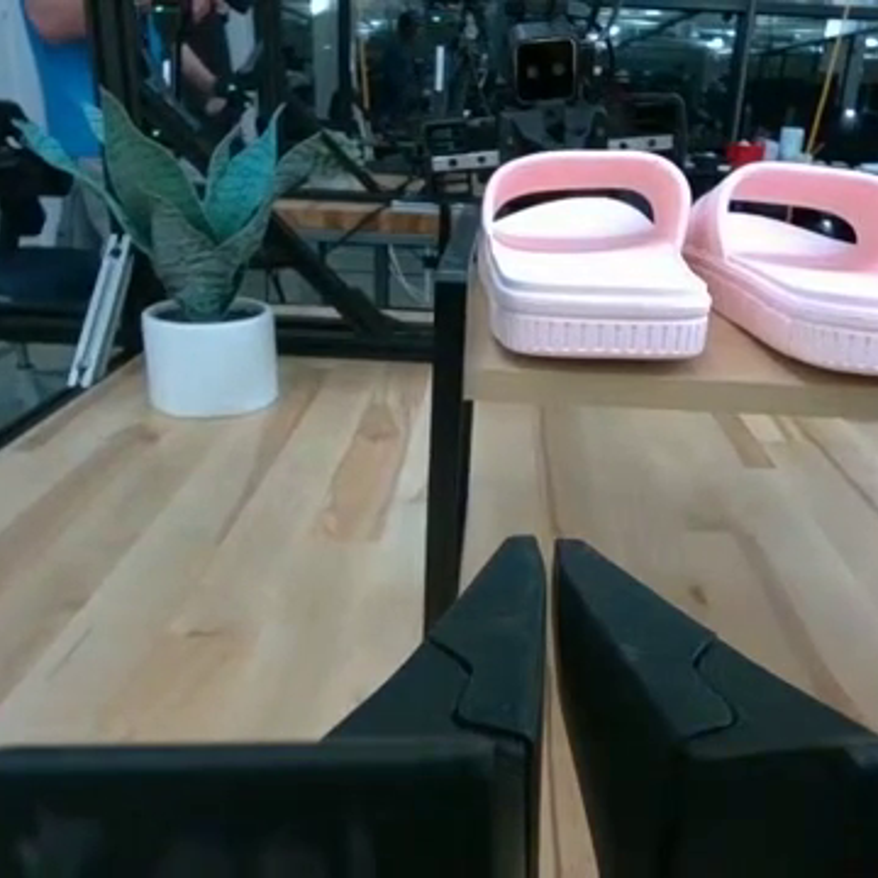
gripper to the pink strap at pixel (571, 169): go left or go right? Right
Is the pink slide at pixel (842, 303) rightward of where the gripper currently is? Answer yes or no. Yes
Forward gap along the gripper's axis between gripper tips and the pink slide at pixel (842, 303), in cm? 16 cm
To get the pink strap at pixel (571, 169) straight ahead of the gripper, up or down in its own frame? Up
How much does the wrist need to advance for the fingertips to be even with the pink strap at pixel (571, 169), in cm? 29 cm
